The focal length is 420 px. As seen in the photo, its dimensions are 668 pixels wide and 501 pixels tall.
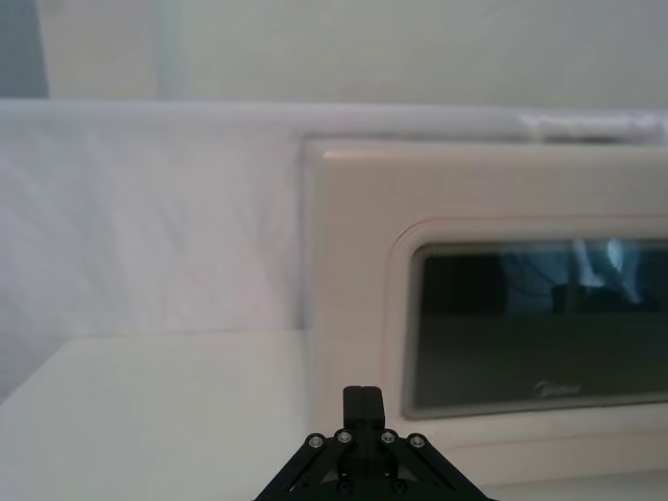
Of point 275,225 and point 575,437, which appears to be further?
point 275,225

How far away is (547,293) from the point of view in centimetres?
25.9

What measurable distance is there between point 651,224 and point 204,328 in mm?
487

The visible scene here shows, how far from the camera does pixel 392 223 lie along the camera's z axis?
228 millimetres

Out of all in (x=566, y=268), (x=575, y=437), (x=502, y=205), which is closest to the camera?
(x=502, y=205)

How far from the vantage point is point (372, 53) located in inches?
22.89

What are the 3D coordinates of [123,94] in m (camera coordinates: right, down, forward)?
(-0.300, -0.219, 0.576)

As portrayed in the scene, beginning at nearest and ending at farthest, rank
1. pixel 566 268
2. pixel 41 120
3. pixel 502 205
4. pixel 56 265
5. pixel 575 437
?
pixel 502 205
pixel 566 268
pixel 575 437
pixel 41 120
pixel 56 265

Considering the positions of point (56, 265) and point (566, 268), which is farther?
point (56, 265)

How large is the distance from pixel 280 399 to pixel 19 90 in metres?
0.57

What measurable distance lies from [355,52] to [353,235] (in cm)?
44.2

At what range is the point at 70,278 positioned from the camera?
1.651ft

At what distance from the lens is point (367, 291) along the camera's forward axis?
239 millimetres

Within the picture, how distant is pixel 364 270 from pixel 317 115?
1.012 ft

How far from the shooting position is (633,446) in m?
0.30

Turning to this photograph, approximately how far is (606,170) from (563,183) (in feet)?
0.09

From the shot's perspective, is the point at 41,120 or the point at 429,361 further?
the point at 41,120

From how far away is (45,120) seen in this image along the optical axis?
449 millimetres

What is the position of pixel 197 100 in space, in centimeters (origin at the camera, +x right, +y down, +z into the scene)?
(-19.3, -20.7, 56.9)

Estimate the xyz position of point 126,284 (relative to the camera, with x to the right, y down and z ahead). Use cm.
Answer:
(-26.4, 4.3, 51.6)

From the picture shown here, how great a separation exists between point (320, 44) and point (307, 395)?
0.46m

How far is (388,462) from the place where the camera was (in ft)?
0.45

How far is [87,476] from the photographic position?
0.32 m
